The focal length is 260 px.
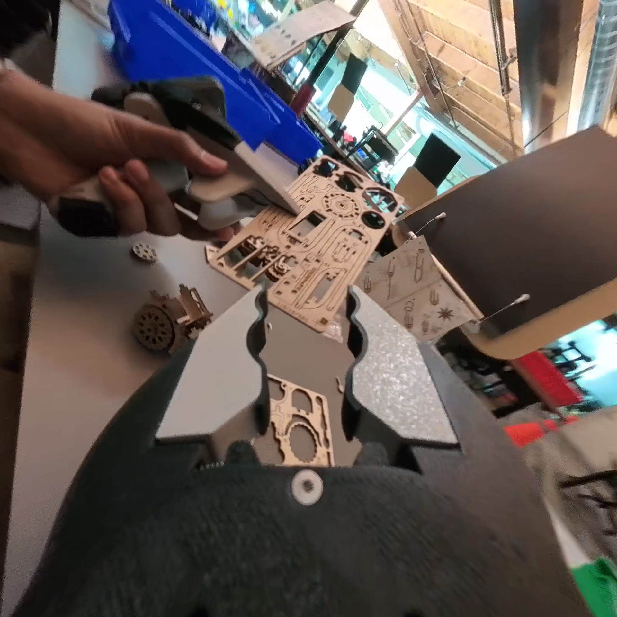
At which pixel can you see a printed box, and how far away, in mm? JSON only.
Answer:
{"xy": [417, 293], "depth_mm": 468}

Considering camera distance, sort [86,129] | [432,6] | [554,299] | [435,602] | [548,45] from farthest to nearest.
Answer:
[432,6] > [548,45] > [554,299] > [86,129] > [435,602]

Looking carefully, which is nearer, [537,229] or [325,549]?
[325,549]

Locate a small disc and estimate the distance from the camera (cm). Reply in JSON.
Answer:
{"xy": [144, 251], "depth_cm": 24.8}

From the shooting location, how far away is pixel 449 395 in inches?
2.85

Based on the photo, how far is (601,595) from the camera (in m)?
0.228

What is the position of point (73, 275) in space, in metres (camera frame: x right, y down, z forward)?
(-0.174, -0.024, 0.192)

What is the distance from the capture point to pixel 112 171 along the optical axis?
0.167 meters

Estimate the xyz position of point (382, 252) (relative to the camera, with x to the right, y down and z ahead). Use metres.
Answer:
(0.339, -0.258, 1.183)

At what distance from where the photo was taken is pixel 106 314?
0.191 metres

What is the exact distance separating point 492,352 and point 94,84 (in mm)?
718

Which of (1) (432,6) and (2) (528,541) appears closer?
(2) (528,541)

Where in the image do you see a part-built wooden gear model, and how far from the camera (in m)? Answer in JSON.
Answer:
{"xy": [167, 327], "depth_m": 0.185}

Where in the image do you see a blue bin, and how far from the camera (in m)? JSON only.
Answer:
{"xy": [200, 67], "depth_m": 0.460}

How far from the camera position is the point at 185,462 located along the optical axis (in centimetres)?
5.7

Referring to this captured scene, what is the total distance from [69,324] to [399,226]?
1.788 ft

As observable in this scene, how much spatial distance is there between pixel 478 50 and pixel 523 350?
693.4 cm

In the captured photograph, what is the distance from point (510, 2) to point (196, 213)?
18.459 feet

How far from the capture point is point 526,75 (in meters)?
2.726

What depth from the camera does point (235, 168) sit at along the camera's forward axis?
19.4cm

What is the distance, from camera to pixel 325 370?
1.060 ft
